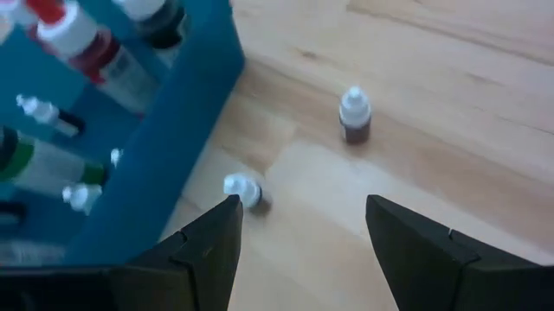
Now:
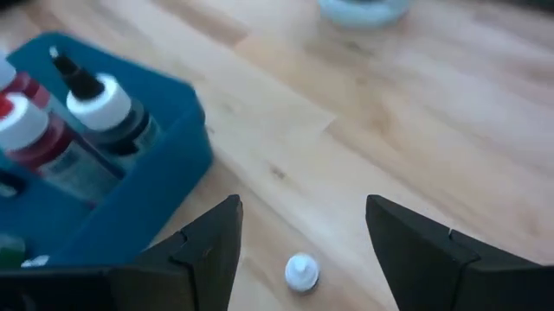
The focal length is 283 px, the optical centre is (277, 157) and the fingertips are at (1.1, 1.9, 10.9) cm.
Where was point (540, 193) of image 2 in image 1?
out of view
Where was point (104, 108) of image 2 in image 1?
out of view
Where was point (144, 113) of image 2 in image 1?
[178, 4]
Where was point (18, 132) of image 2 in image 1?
[72, 38]
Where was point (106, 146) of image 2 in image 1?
[150, 39]
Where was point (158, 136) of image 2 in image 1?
[193, 29]
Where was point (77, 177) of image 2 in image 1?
[132, 82]
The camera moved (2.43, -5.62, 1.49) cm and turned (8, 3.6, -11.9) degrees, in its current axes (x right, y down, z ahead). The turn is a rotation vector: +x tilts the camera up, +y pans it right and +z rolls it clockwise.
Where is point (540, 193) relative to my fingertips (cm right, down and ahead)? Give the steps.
Same point in image 1: out of view, so can't triangulate
Estimated depth ≈ 18.5 cm
Right of the camera ≈ 17.4 cm
Down from the camera ≈ 2.4 cm
Offset = (right, down, depth) - fingertips = (17.4, 2.4, 18.5) - (1.1, 1.9, 10.9) = (16.3, 0.5, 7.6) cm
If I closed now, would that point be between the fingertips? no
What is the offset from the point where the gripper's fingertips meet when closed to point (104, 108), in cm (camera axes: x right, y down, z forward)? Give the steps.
Same point in image 1: out of view, so can't triangulate
Estimated depth ≈ 14.2 cm
Right of the camera = (x - centre x) × depth / focal length = (104 - 277) × 14.2 / 283 = -8.7 cm
Down from the camera = (y - centre y) × depth / focal length = (108 - 157) × 14.2 / 283 = -2.5 cm
Offset = (right, down, depth) - fingertips = (-8.7, -2.5, 14.2) - (1.1, 1.9, 10.9) = (-9.8, -4.4, 3.3) cm
If I closed now, would that point be between the fingertips? no
